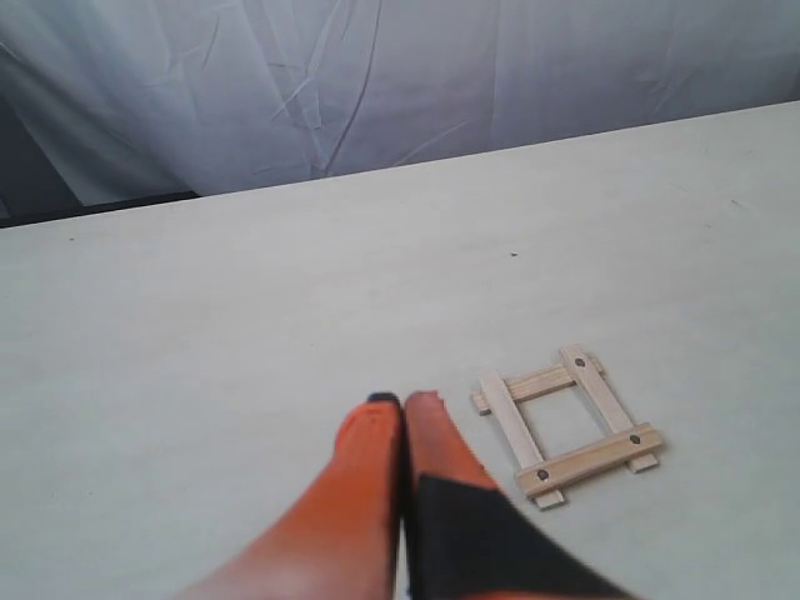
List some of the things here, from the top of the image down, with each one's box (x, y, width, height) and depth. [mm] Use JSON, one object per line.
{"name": "gray curtain", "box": [0, 0, 800, 204], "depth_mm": 793}
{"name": "wooden square frame", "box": [472, 345, 192, 165], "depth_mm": 417}

